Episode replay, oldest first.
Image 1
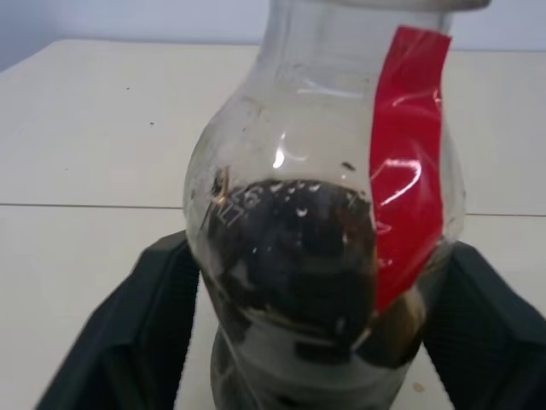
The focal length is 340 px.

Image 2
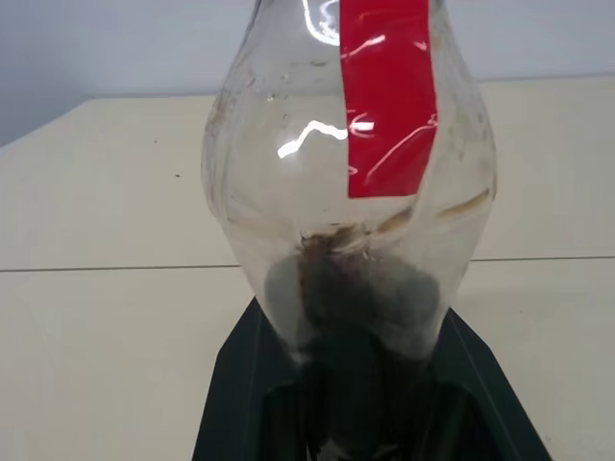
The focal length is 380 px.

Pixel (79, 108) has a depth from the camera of 0.509 m.
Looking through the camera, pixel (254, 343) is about 0.068 m away.
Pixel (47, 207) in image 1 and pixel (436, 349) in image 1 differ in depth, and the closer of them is pixel (436, 349) in image 1.
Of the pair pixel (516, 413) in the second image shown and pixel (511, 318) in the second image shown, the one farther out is pixel (511, 318) in the second image shown.
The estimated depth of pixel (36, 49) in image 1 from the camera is 0.501 m.
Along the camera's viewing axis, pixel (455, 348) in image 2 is 0.070 m out.
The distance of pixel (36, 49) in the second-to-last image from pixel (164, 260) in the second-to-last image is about 0.599 m.
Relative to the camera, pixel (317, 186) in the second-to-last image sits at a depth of 0.081 m.
